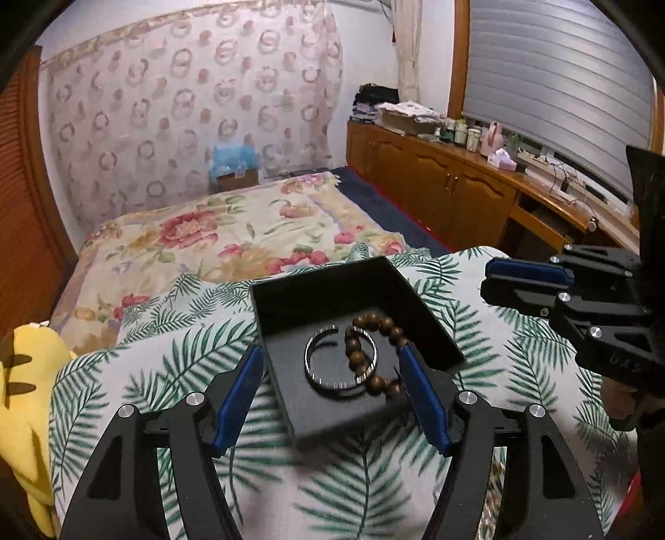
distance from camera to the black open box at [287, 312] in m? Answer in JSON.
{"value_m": 0.225}
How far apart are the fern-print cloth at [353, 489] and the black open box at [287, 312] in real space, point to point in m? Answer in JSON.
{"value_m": 0.159}
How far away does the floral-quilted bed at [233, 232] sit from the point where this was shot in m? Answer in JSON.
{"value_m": 0.898}
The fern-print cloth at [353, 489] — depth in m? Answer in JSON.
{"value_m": 0.137}
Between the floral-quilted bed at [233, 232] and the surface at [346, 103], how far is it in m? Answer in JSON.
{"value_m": 1.671}
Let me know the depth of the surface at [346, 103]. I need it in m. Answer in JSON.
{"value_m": 1.784}
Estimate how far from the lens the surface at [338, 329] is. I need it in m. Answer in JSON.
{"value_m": 0.239}
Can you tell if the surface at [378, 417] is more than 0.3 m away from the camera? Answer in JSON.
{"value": false}
